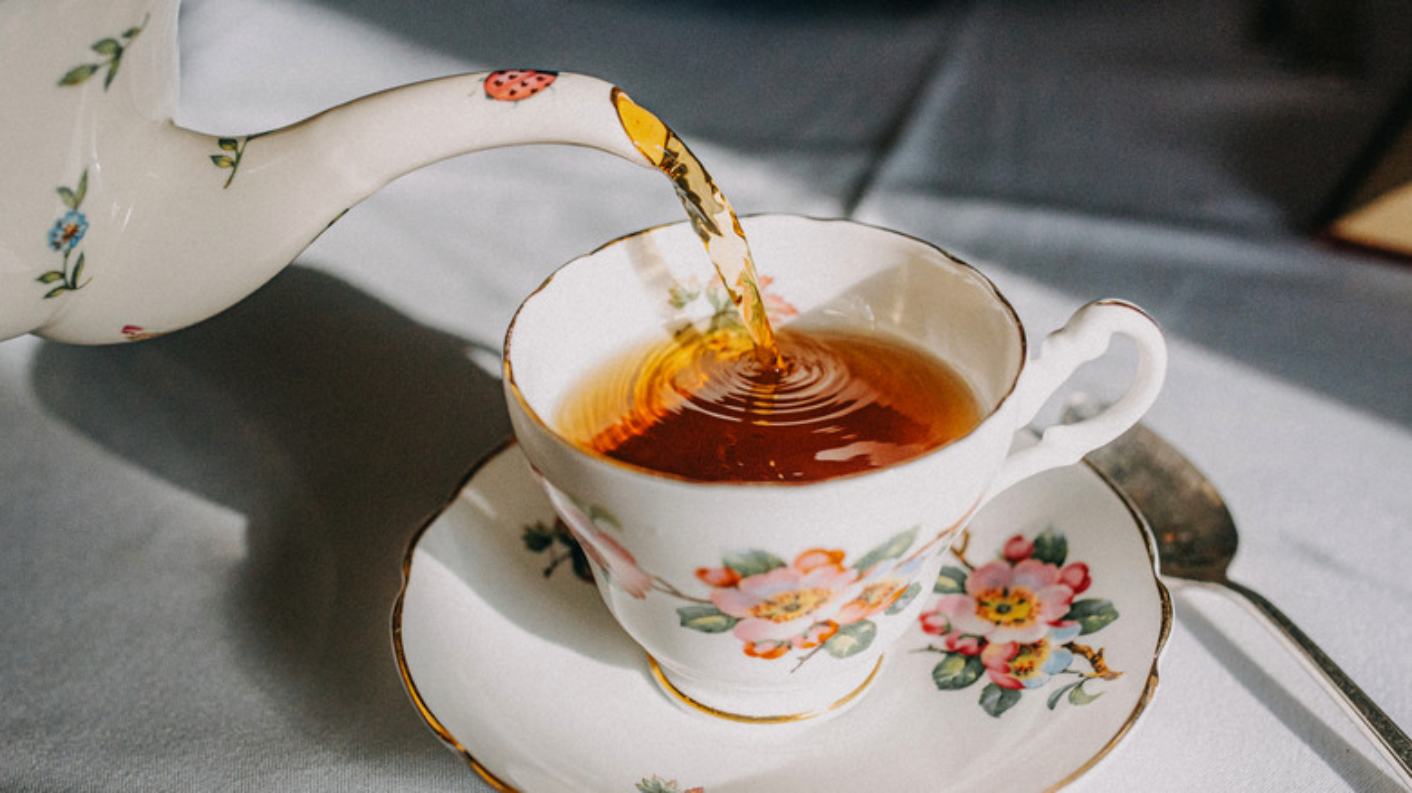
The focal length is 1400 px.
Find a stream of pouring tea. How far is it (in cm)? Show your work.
Pixel: (705, 219)
Edge pixels: (614, 89), (781, 364)
Span in the image = √((781 − 614)² + (364 − 89)²) = 322 px
Real span ≈ 5.4 cm
Depth = focal length × real span / span in the image = 1400 × 5.4 / 322 = 23.5 cm
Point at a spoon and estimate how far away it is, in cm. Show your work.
Pixel: (1211, 554)
Edge pixels: (1074, 399), (1411, 786)
Span in the image = √((1411 − 1074)² + (786 − 399)²) = 513 px
Real span ≈ 9.6 cm
Depth = focal length × real span / span in the image = 1400 × 9.6 / 513 = 26.2 cm
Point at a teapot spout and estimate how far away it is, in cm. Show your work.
Pixel: (294, 191)
Edge pixels: (0, 337), (603, 82)
Span in the image = √((603 − 0)² + (337 − 82)²) = 655 px
Real span ≈ 10.2 cm
Depth = focal length × real span / span in the image = 1400 × 10.2 / 655 = 21.8 cm
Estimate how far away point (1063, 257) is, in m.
0.353
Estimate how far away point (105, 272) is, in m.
0.215
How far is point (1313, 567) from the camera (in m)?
0.253
